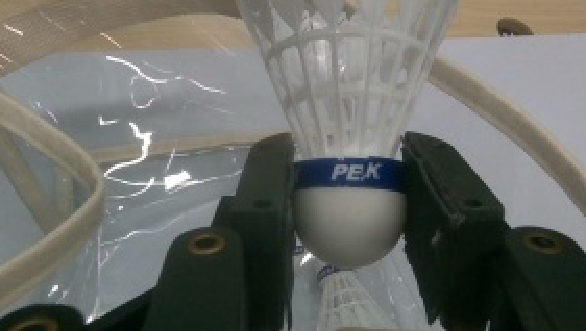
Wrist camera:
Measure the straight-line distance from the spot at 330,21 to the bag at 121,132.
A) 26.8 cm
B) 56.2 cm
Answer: A)
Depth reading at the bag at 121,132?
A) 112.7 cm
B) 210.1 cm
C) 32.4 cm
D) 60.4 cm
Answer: C)
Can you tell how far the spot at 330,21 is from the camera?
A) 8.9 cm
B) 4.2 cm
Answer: A)
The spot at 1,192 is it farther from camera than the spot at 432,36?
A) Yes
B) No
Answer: A)
